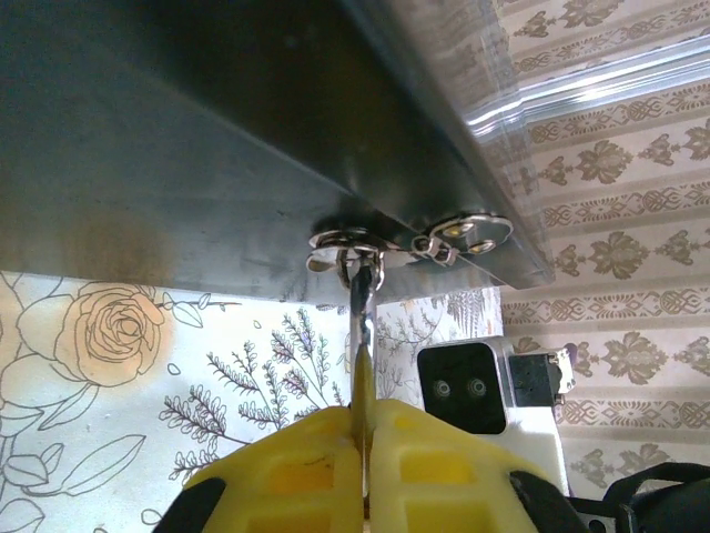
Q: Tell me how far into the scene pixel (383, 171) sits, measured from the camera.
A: Close to 6.0 cm.
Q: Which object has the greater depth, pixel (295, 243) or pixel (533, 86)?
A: Pixel (533, 86) sits farther back.
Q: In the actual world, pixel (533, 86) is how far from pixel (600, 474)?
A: I'd say 56.5 cm.
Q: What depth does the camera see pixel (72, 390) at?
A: 9.7 cm.
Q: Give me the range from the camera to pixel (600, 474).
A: Looks like 56.0 cm.
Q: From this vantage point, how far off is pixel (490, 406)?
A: It's roughly 19.0 cm from the lens.
